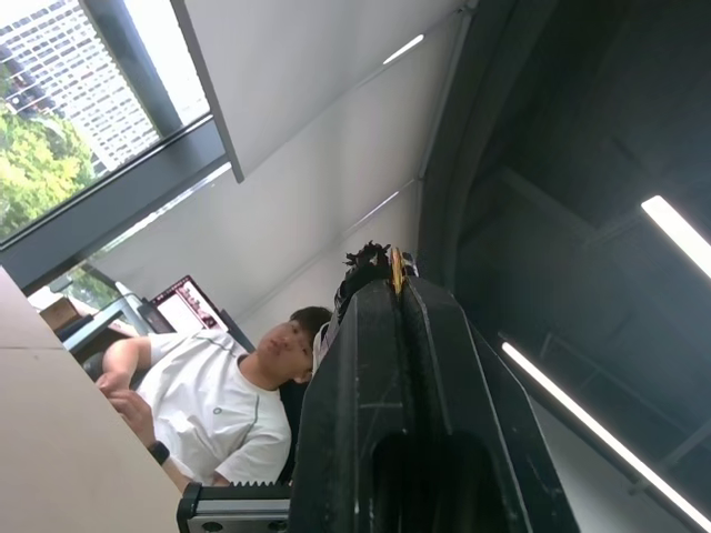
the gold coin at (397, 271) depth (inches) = 3.9
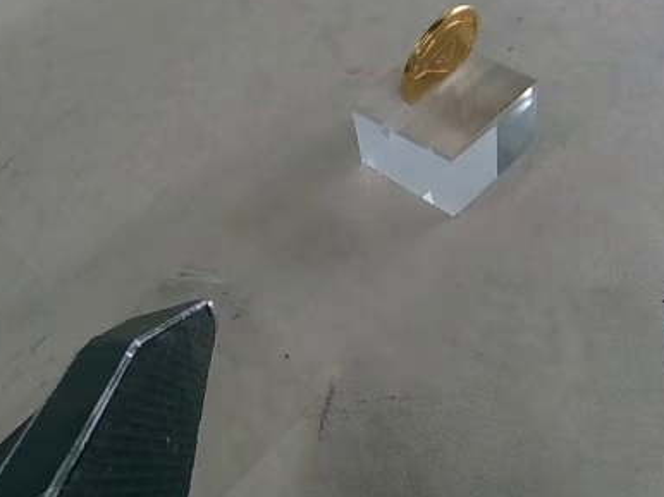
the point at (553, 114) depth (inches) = 6.0
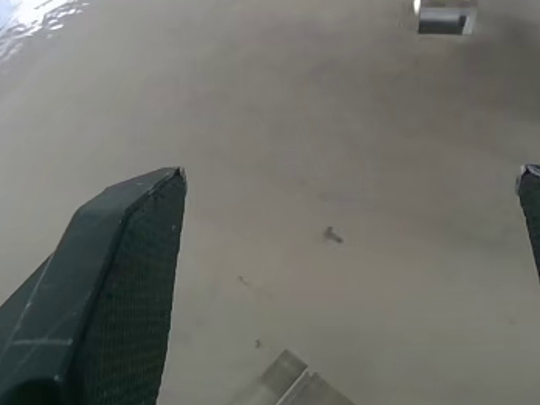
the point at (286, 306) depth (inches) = 7.8
